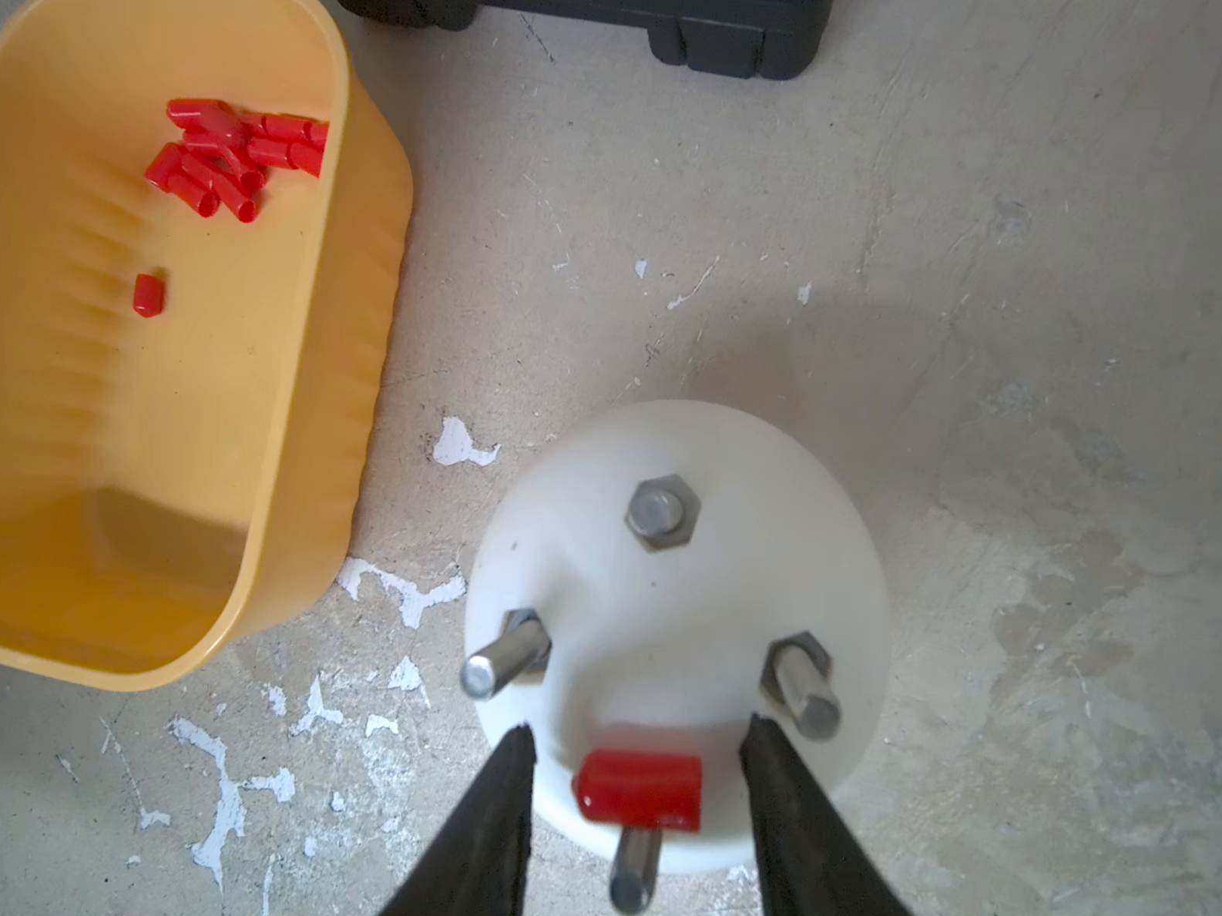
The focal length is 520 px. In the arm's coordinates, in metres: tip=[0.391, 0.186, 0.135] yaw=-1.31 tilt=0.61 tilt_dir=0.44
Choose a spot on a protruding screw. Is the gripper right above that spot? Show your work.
Protruding screw: pixel (521, 646)
Going straight down, the gripper lands at: (642, 756)
Error right in the picture ≈ -0.022 m
Error up in the picture ≈ 0.017 m
Picture right, in the arm's axes = (cos(yaw), sin(yaw)) = (cos(-1.31), sin(-1.31)) = (0.258, -0.966)
Picture up, in the arm's axes = (-sin(yaw), cos(yaw)) = (0.966, 0.258)
Move = error right * picture right + error up * picture up = -0.022 * (0.258, -0.966) + 0.017 * (0.966, 0.258) = (0.011, 0.026) m
New position = tip + move = (0.391, 0.186) + (0.011, 0.026) = (0.402, 0.212) m
Length of the move = sqrt(0.011^2 + 0.026^2) = 0.028 m
Lined up (within 0.02 m)? 0.028 >= 0.02, so no
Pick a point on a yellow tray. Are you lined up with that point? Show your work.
Yellow tray: pixel (135, 460)
Going straight down, the gripper lands at: (642, 756)
Error right in the picture ≈ -0.263 m
Error up in the picture ≈ 0.069 m
Picture right, in the arm's axes = (cos(yaw), sin(yaw)) = (cos(-1.31), sin(-1.31)) = (0.258, -0.966)
Picture up, in the arm's axes = (-sin(yaw), cos(yaw)) = (0.966, 0.258)
Move = error right * picture right + error up * picture up = -0.263 * (0.258, -0.966) + 0.069 * (0.966, 0.258) = (-0.001, 0.272) m
New position = tip + move = (0.391, 0.186) + (-0.001, 0.272) = (0.390, 0.458) m
Length of the move = sqrt((-0.001)^2 + 0.272^2) = 0.272 m
Lined up (within 0.02 m)? 0.272 >= 0.02, so no
